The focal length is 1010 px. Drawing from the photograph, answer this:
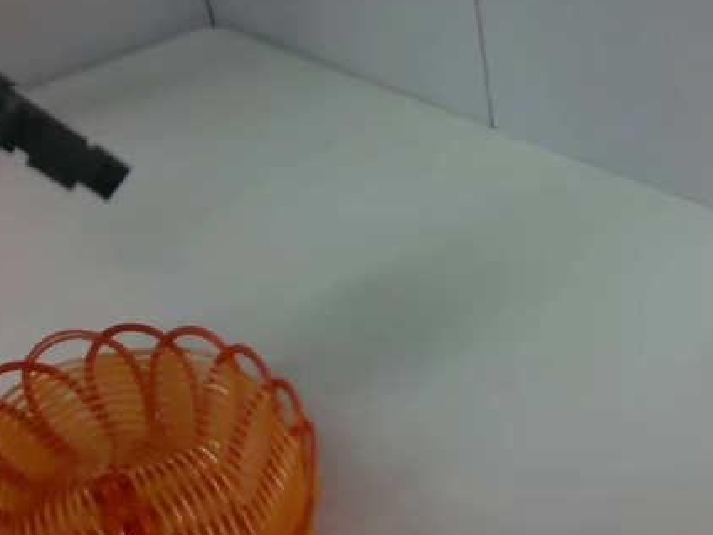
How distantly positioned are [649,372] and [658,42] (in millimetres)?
172

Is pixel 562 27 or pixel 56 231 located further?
pixel 56 231

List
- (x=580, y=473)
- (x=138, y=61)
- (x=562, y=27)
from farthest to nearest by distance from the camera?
(x=138, y=61) > (x=562, y=27) > (x=580, y=473)

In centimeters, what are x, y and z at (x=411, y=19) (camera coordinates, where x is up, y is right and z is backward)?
(16.2, 3.5, -65.7)

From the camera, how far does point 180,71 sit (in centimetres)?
84.1

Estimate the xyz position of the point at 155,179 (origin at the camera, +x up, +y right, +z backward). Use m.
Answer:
(0.058, -0.130, -0.670)

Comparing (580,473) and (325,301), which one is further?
(325,301)

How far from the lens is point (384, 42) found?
0.70 metres

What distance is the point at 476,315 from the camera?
18.44 inches

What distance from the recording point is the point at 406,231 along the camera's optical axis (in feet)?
1.79

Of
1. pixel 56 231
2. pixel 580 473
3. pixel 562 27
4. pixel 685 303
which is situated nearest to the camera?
pixel 580 473

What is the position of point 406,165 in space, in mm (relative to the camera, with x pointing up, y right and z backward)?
(62, 30, -614)

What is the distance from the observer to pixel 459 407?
1.366ft

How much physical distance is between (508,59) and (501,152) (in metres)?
0.06

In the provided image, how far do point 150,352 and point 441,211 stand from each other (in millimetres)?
199

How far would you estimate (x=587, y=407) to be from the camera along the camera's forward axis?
0.40 meters

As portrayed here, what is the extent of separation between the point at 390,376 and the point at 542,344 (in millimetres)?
67

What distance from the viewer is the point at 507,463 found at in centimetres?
38.5

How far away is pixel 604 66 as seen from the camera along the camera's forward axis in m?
0.53

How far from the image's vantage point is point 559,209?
1.753 feet

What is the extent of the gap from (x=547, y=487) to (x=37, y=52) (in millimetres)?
651

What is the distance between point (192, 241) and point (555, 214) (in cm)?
20.6
